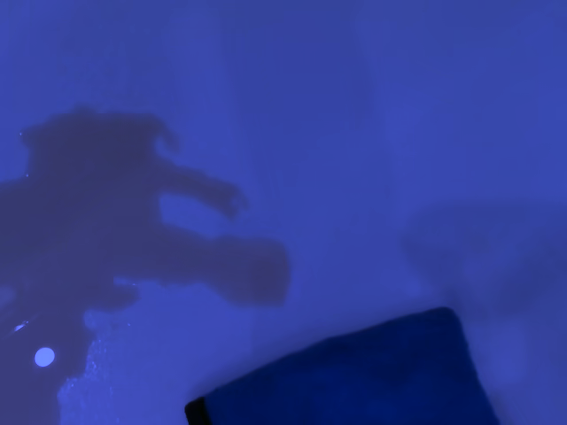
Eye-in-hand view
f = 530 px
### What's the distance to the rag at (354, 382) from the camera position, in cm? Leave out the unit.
24.6

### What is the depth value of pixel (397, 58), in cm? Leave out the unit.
26.7

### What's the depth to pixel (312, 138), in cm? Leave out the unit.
25.8

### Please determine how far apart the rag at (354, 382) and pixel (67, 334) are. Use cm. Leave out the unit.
12.8

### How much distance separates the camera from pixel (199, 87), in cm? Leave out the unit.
25.3

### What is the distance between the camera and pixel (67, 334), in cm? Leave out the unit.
23.1

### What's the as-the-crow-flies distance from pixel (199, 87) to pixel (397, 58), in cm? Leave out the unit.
9.8

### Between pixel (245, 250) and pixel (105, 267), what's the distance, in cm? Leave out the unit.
6.2

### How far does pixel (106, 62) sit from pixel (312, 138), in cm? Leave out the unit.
10.1

